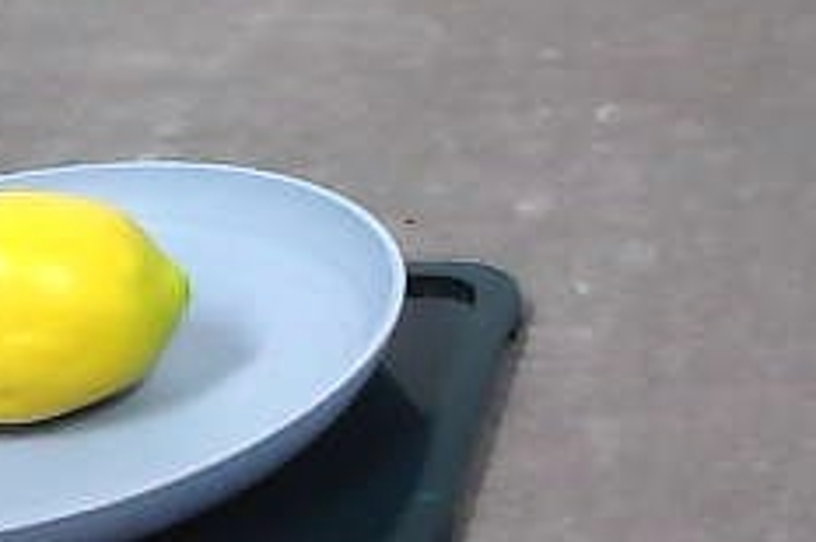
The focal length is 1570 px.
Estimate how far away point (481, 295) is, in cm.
45.6
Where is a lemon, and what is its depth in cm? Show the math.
Location: (12, 305)
Edges: (17, 190), (17, 421)
Span in the image = 421 - 190 = 231 px
Actual span ~ 5.7 cm
Distance from the camera = focal length * actual span / span in the image = 1570 * 5.7 / 231 = 38.7 cm
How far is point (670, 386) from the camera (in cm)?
42.1
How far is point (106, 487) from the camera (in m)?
0.378
